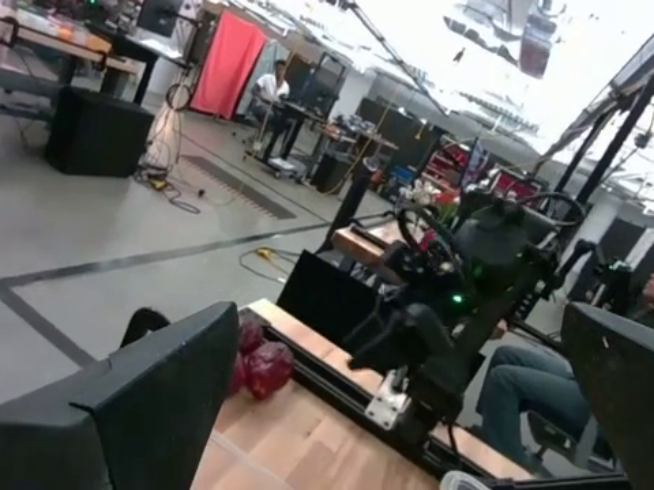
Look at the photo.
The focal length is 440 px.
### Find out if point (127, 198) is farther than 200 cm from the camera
Yes

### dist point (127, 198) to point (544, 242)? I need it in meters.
Around 3.61 m

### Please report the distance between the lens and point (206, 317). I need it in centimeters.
Around 10 cm

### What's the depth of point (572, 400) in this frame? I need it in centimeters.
Around 182 cm

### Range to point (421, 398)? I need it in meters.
Around 0.68 m

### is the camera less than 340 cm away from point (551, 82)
No

